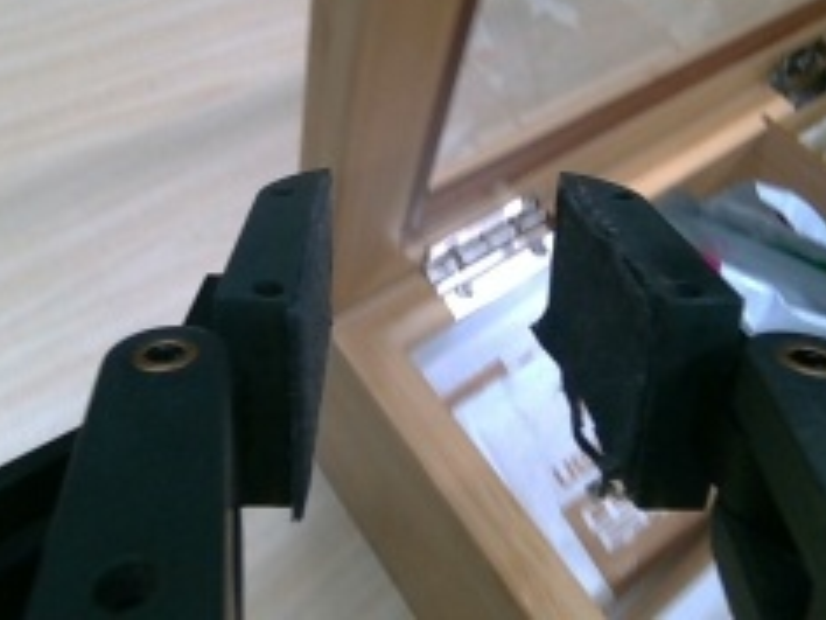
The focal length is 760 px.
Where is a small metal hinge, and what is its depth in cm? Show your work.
Position in the image: (491, 253)
Edge pixels: (474, 224), (513, 287)
Apparent span = sqrt((513 - 474)**2 + (287 - 224)**2) = 74 px
Real span ~ 1.8 cm
Depth = focal length * real span / apparent span = 760 * 1.8 / 74 = 18.5 cm
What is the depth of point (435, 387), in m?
0.17
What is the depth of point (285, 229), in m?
0.09
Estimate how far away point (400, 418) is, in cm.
15.6
